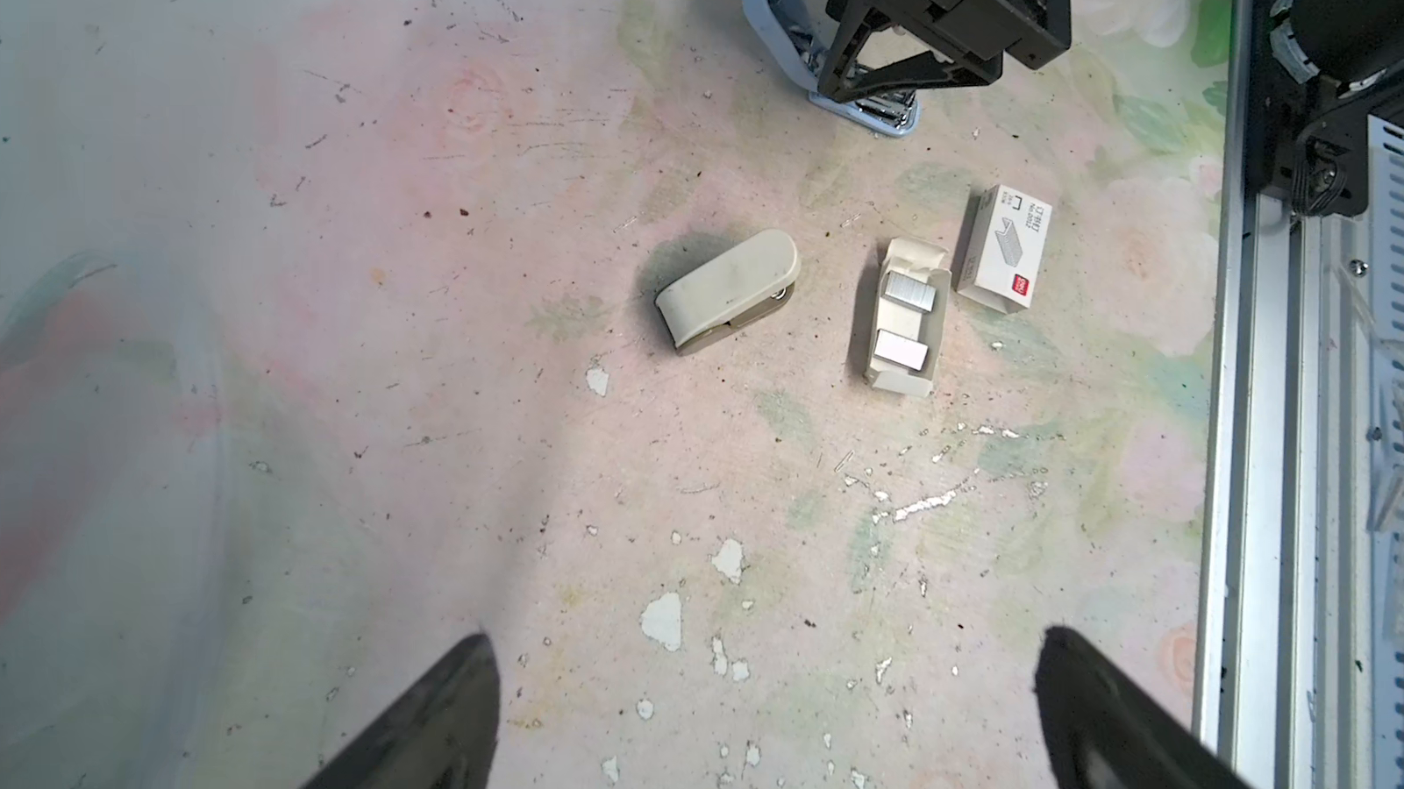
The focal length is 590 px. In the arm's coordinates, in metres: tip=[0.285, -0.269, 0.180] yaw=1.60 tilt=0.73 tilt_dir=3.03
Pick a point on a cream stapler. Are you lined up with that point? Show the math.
Cream stapler: pixel (725, 294)
Going straight down, the gripper lands at: (707, 545)
Offset right in the image ≈ 0.004 m
Offset up in the image ≈ 0.095 m
Image right, in the arm's axes = (cos(yaw), sin(yaw)) = (cos(1.60), sin(1.60)) = (-0.029, 1.000)
Image up, in the arm's axes = (-sin(yaw), cos(yaw)) = (-1.000, -0.029)
Move = offset right * image right + offset up * image up = 0.004 * (-0.029, 1.000) + 0.095 * (-1.000, -0.029) = (-0.095, 0.001) m
New position = tip + move = (0.285, -0.269) + (-0.095, 0.001) = (0.190, -0.268) m
Distance to move = sqrt((-0.095)^2 + 0.001^2) = 0.095 m
Lined up (within 0.02 m)? 0.095 >= 0.02, so no
